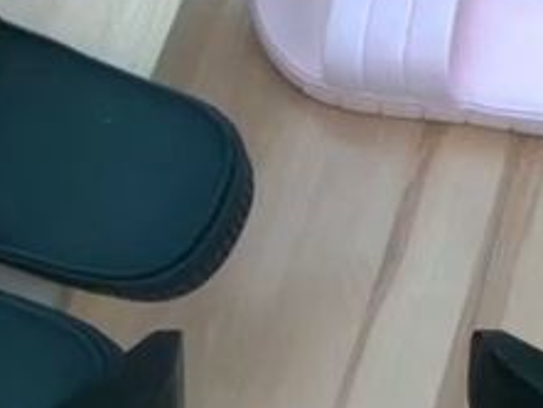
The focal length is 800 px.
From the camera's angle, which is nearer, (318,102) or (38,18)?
(38,18)

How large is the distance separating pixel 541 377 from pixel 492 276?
0.349 metres

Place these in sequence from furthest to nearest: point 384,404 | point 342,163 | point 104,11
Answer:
point 342,163 > point 384,404 > point 104,11

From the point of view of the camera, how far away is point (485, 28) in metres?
0.437

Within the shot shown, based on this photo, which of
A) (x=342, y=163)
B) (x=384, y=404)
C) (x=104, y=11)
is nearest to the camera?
(x=104, y=11)

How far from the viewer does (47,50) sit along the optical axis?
11.45 inches

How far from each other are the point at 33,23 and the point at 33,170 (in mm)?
84

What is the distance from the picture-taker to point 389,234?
0.438 metres

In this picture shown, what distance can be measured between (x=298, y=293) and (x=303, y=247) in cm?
2.7

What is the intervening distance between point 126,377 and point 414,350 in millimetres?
344

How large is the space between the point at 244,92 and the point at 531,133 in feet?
0.548

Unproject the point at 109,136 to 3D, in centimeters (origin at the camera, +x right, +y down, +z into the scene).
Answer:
(-5.6, -2.3, 27.5)

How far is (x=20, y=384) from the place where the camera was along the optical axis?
24.7 centimetres

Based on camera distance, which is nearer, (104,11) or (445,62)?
(104,11)

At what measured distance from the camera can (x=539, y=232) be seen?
0.433 m

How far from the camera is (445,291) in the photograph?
1.393 feet

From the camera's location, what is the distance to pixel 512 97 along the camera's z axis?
428mm

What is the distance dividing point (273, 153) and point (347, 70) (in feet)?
0.213

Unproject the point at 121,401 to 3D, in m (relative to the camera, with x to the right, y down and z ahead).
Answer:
(-0.015, 0.020, 0.081)

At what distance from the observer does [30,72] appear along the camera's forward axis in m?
0.288

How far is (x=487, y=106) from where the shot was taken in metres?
0.429

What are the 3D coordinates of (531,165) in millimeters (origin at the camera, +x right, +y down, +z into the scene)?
(145, -21, 446)
